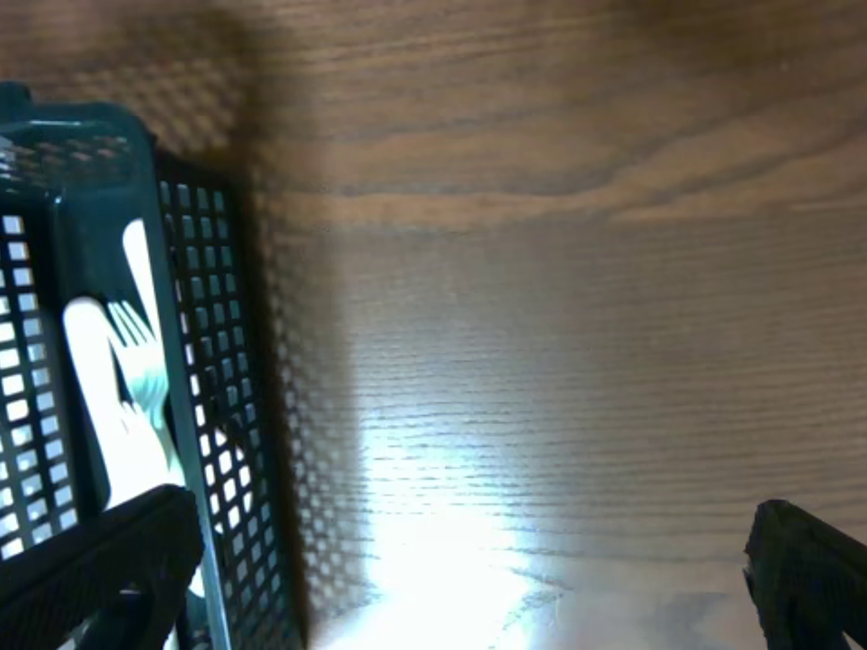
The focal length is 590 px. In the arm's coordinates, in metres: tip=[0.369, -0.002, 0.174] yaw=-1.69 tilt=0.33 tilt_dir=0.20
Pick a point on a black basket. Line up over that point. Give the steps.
Black basket: pixel (29, 178)
Where the gripper would land: (513, 353)
Error right in the image ≈ -0.215 m
Error up in the image ≈ 0.080 m
Image right, in the arm's axes = (cos(yaw), sin(yaw)) = (cos(-1.69), sin(-1.69)) = (-0.119, -0.993)
Image up, in the arm's axes = (-sin(yaw), cos(yaw)) = (0.993, -0.119)
Move = error right × image right + error up × image up = -0.215 × (-0.119, -0.993) + 0.080 × (0.993, -0.119) = (0.105, 0.204) m
Target = tip + move = (0.369, -0.002) + (0.105, 0.204) = (0.474, 0.202) m
Distance to move = √(0.105² + 0.204²) = 0.229 m
Lined up before moving (within 0.02 m)? 0.229 ≥ 0.02, so no
